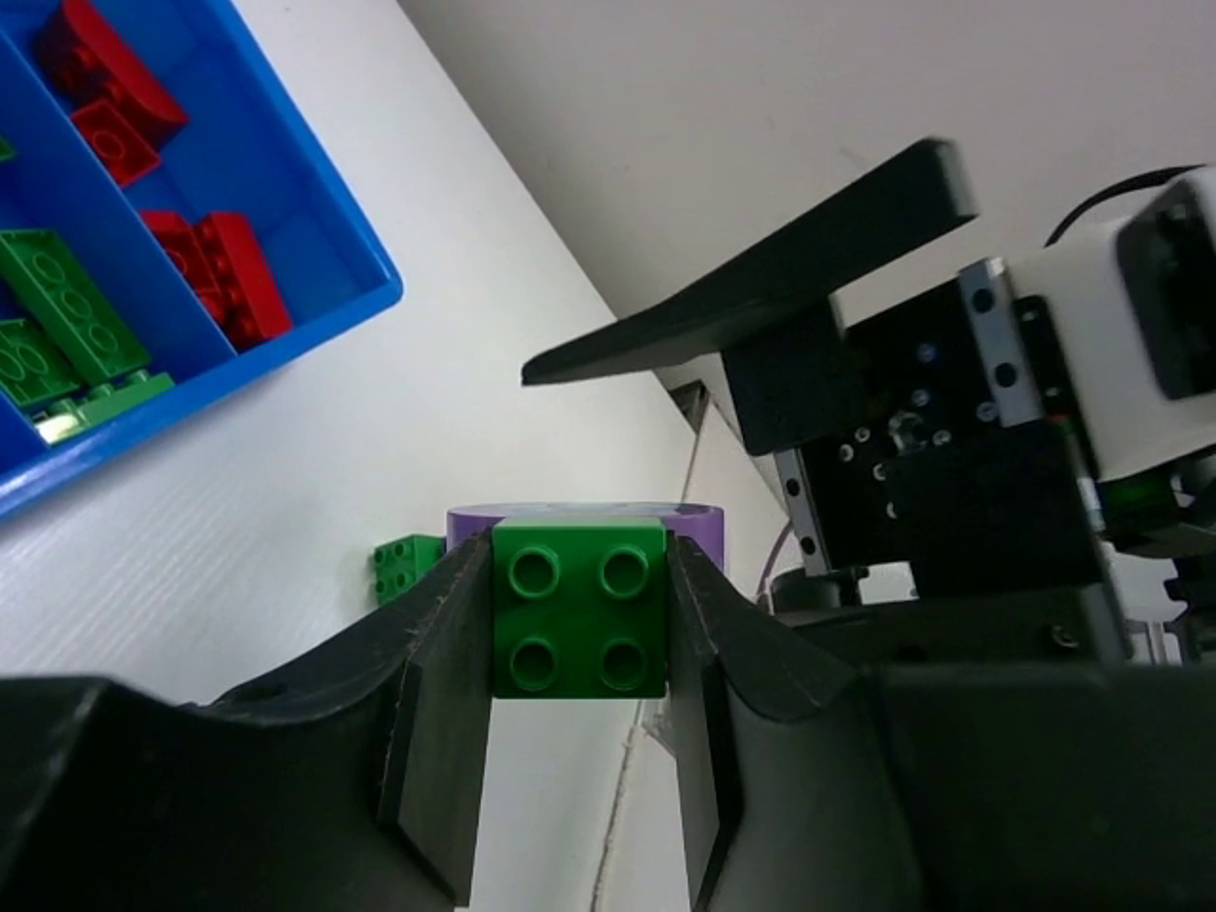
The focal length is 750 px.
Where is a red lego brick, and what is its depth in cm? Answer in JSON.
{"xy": [90, 65], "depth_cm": 32.0}
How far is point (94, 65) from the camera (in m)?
0.321
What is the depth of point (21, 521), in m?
0.277
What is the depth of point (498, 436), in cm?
52.5
